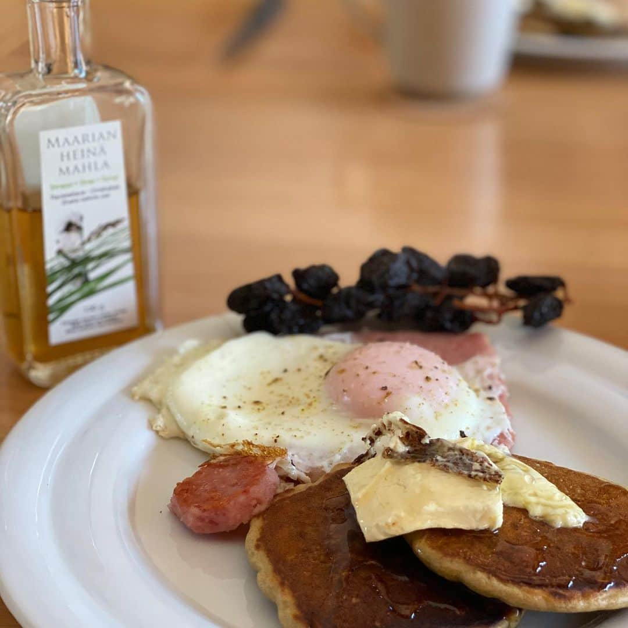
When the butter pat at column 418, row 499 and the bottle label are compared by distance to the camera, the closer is the butter pat.
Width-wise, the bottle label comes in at 3 centimetres.
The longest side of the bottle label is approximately 7 centimetres.
